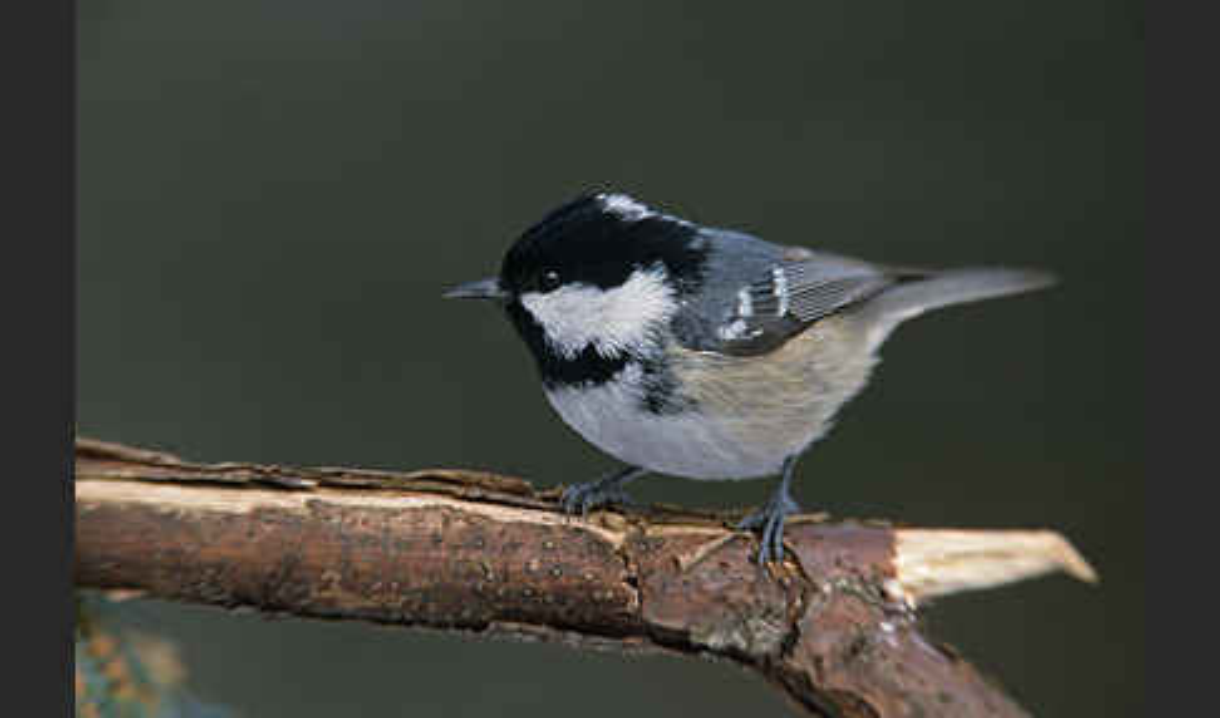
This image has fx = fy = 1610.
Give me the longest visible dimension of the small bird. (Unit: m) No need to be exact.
0.10 meters

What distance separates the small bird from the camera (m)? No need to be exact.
0.28 meters

